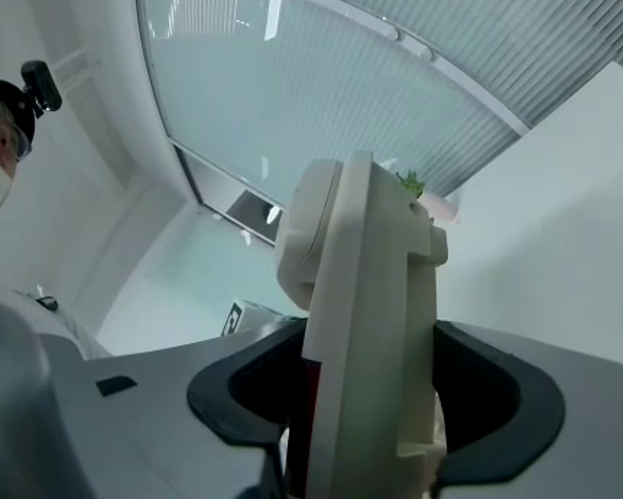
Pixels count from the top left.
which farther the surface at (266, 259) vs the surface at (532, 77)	surface at (266, 259)
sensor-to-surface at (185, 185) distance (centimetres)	192.0
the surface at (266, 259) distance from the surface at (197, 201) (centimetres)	91.5
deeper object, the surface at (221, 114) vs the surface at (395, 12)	surface at (221, 114)
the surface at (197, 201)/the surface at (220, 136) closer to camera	surface at (220, 136)
